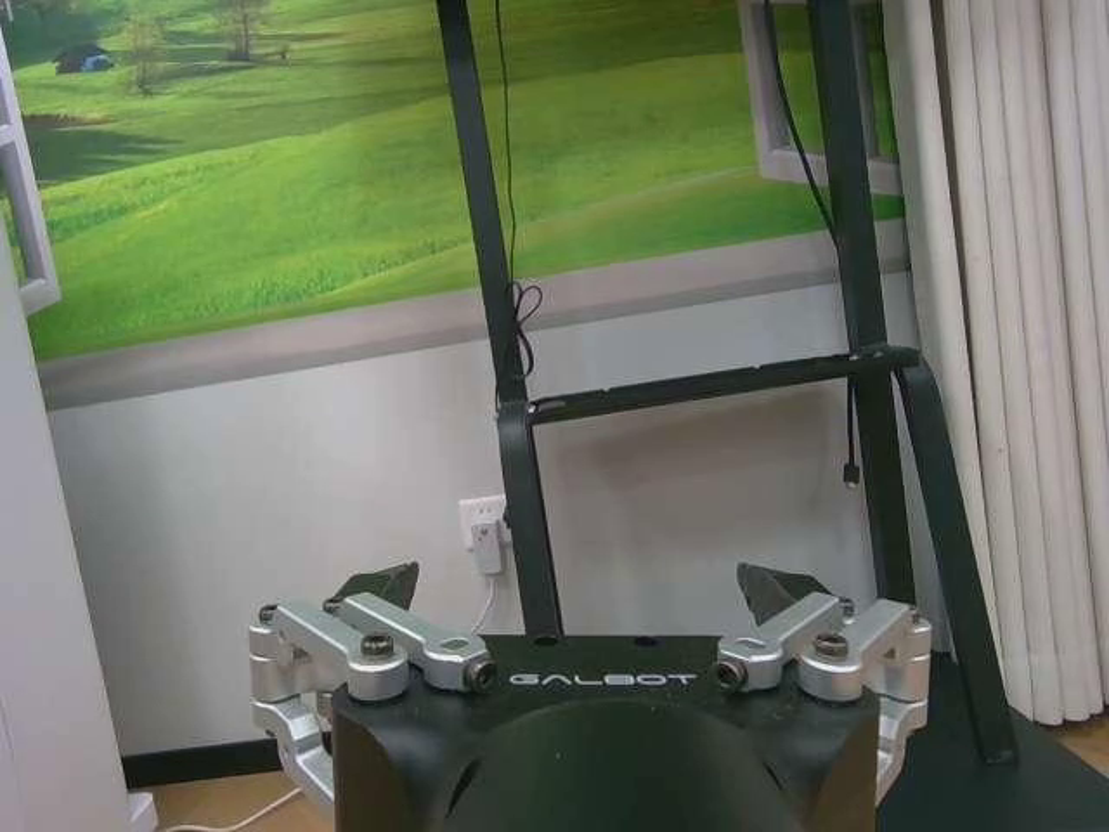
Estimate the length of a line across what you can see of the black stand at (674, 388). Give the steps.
Real size: about 53.0 cm
Opposite edges: (498, 414), (916, 353)
Size in the image = sqrt((916 - 498)^2 + (414 - 353)^2) = 422 px
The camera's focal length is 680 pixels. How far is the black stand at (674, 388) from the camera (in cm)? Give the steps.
Depth = focal length * real size / size in the image = 680 * 53.0 / 422 = 85.4 cm
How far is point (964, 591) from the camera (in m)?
0.830
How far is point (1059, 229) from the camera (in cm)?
92.6
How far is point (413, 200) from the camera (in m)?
1.099
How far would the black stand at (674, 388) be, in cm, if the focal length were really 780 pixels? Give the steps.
Depth = focal length * real size / size in the image = 780 * 53.0 / 422 = 98.0 cm
